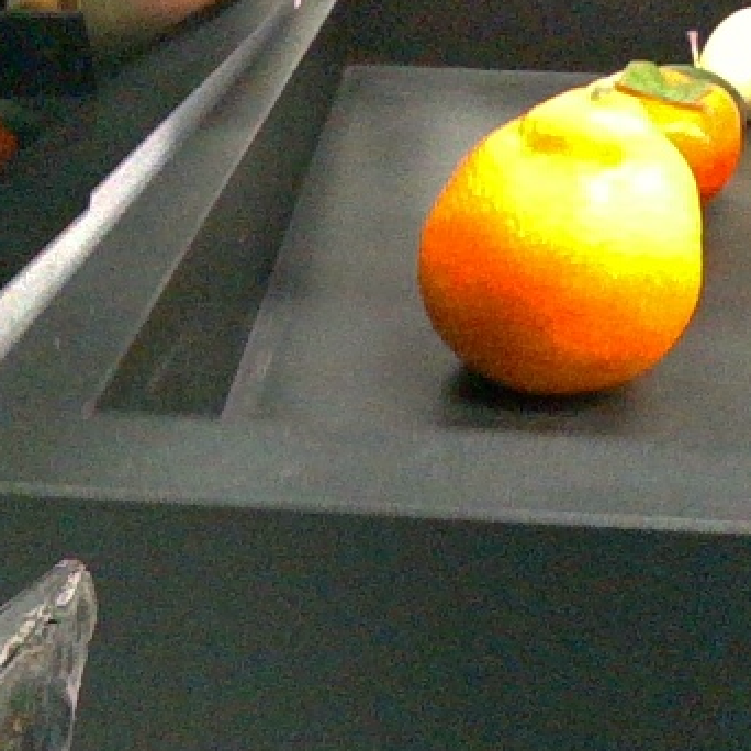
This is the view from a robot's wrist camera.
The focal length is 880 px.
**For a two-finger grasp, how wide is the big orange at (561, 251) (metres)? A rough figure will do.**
0.09

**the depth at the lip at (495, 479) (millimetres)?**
162

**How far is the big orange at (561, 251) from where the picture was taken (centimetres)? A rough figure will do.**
24

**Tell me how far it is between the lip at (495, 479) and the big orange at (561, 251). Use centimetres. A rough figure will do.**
10

